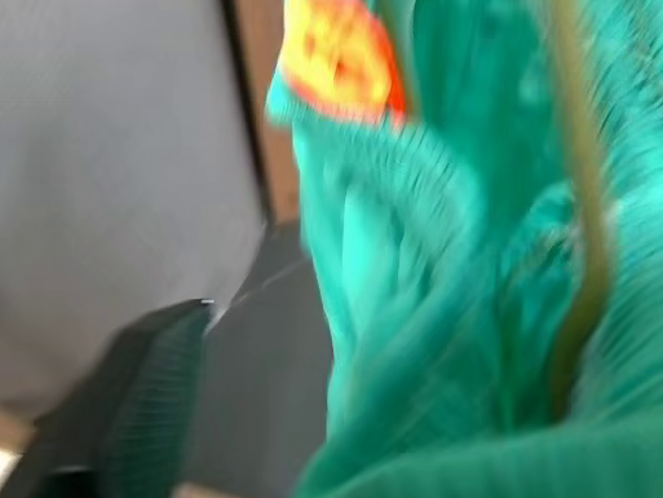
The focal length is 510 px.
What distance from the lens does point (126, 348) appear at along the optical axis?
3.08 inches

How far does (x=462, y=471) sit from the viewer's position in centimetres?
6.3

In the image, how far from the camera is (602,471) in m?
0.060

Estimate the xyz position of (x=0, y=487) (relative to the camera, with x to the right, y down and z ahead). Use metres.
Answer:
(-0.041, 0.029, 0.059)

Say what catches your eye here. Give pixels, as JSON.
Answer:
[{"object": "orange tag", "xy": [336, 47]}]

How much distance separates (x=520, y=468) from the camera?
6.1 cm

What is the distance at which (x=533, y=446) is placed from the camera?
2.43 inches

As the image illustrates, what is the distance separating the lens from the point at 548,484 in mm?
61

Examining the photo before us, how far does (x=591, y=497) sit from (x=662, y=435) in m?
0.011

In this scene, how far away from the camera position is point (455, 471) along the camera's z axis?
63 mm

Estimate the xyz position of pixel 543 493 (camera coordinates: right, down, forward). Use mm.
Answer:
(26, 30, 61)

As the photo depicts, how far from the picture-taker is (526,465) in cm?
6.1
